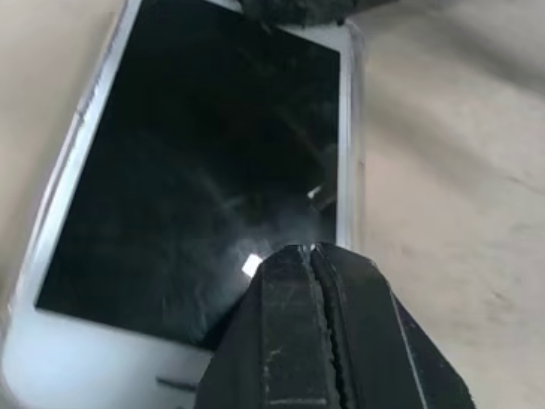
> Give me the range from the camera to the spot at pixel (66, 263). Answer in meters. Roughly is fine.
0.10 m
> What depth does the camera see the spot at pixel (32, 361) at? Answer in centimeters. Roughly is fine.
9 cm
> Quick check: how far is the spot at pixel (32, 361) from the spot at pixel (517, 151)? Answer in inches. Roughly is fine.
5 in
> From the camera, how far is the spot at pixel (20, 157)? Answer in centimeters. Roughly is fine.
11 cm
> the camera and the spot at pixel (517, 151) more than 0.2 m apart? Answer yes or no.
no
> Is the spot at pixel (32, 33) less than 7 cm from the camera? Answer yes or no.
no
